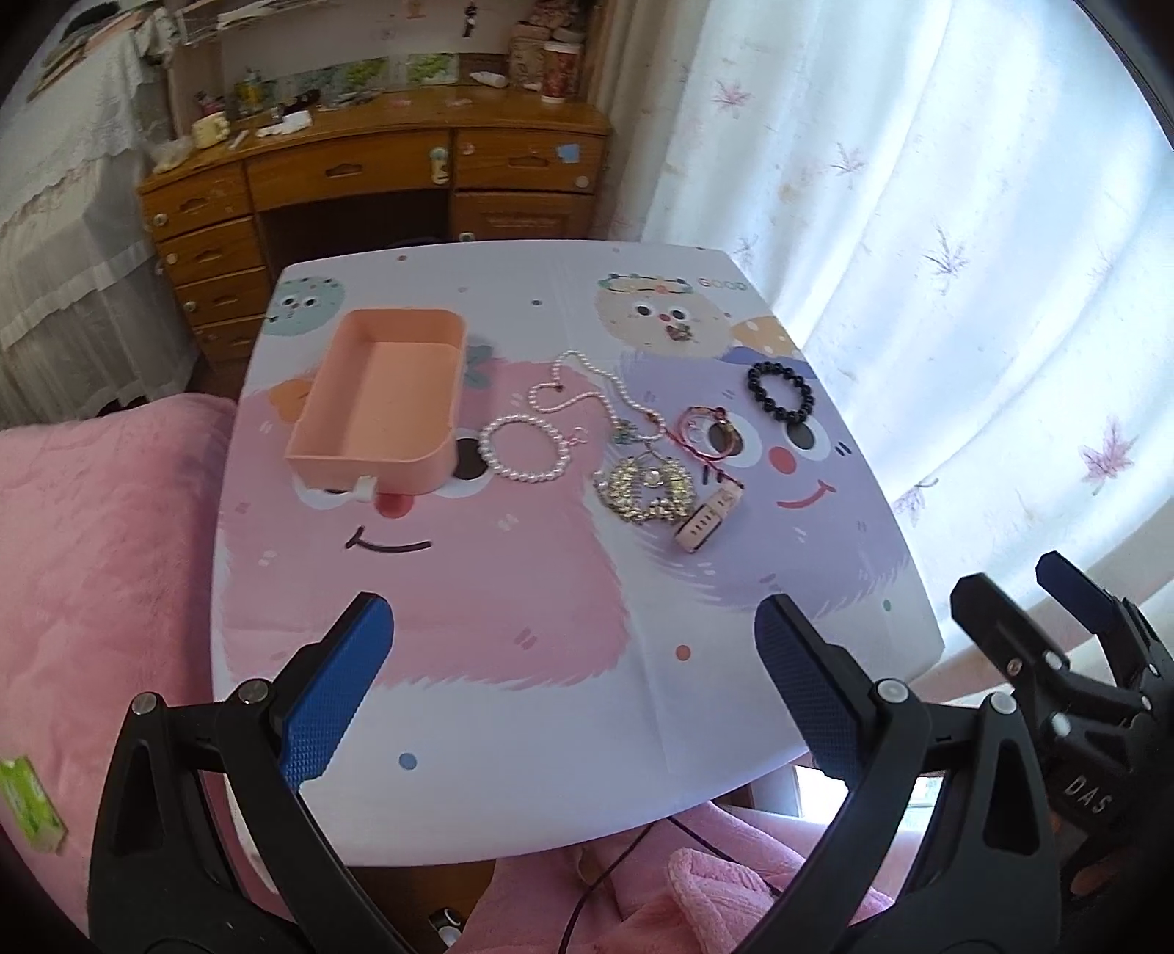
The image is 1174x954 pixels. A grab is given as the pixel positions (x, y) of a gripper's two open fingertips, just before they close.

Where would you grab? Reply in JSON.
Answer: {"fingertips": [[691, 503], [718, 541]]}

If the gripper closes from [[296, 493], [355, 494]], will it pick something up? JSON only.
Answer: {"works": false, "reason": "slips"}

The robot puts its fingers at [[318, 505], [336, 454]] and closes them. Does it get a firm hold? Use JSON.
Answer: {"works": true}

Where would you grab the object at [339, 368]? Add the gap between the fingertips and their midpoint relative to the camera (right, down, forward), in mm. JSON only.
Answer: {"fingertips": [[311, 382], [363, 375]], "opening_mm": 54, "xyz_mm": [-227, -78, 380]}

